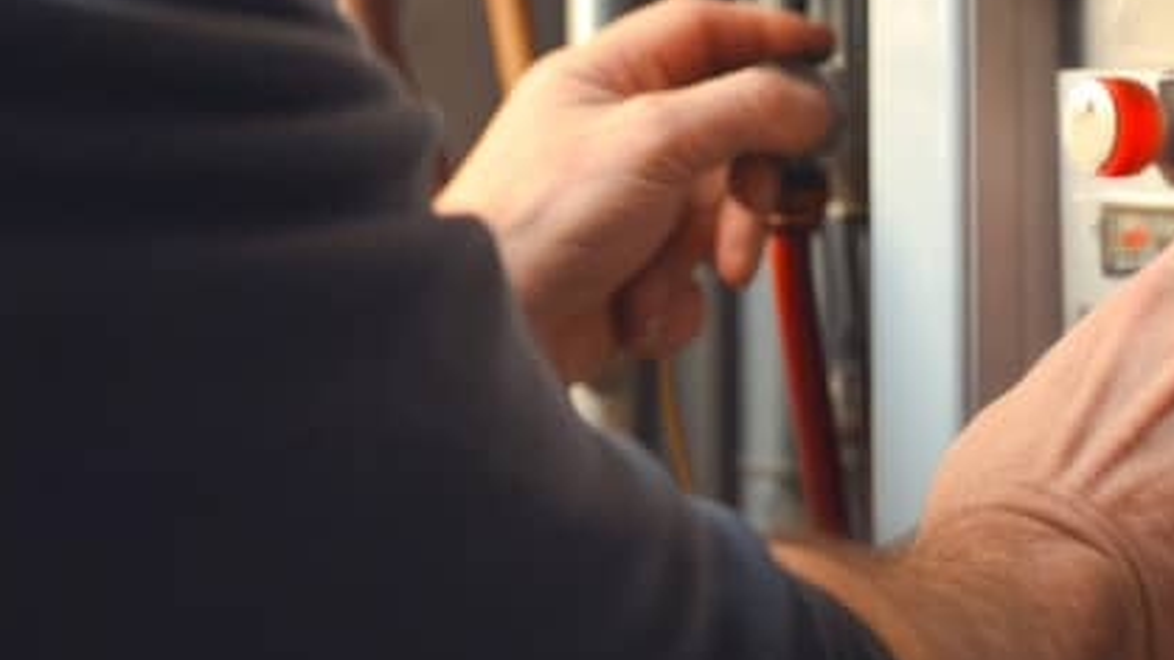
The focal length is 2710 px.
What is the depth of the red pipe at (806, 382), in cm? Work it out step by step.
Endpoints: (785, 224), (828, 536)
Real span ≈ 14.4 cm
Span in the image = √((828 - 785)² + (536 - 224)²) = 315 px
Distance = focal length · real span / span in the image = 2710 · 14.4 / 315 = 123.9 cm
